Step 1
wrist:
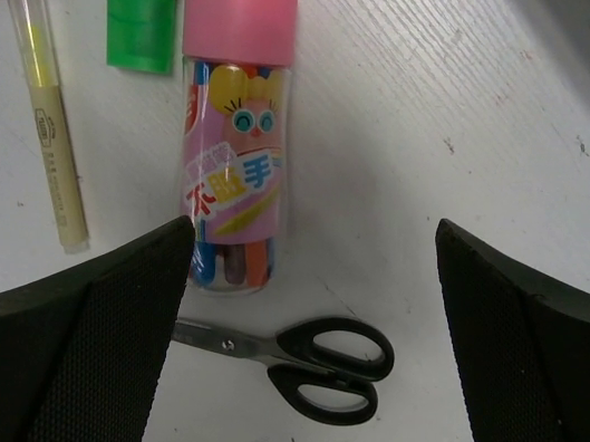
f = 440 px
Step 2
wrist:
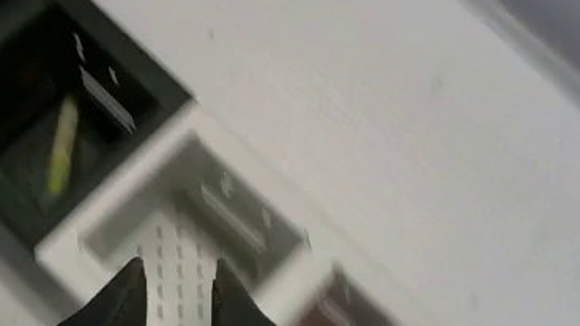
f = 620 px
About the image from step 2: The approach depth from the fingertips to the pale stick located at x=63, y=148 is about 18.2 cm.
